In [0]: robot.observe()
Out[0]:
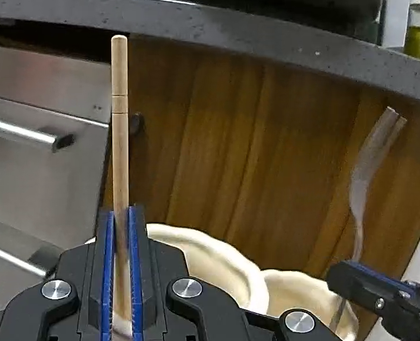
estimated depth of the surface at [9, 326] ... 63 millimeters
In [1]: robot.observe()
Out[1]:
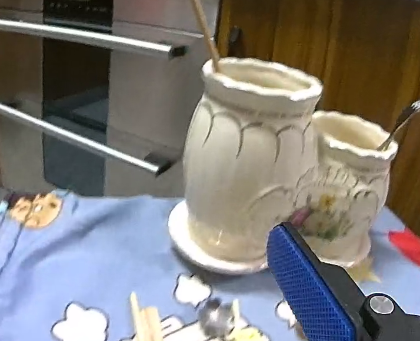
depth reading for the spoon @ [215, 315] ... 238 millimeters
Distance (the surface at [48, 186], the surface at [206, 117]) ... 732 millimeters
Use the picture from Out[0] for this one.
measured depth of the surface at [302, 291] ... 228 millimeters
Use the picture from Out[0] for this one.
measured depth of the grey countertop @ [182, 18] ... 367 millimeters
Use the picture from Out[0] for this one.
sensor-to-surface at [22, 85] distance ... 443 millimeters
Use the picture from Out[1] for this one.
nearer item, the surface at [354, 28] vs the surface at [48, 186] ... the surface at [354, 28]
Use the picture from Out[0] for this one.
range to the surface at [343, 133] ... 407 millimeters
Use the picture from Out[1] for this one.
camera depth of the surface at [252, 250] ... 271 millimeters
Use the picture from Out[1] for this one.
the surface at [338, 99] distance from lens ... 503 millimeters
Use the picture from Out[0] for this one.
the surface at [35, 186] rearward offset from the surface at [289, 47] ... 123 millimeters
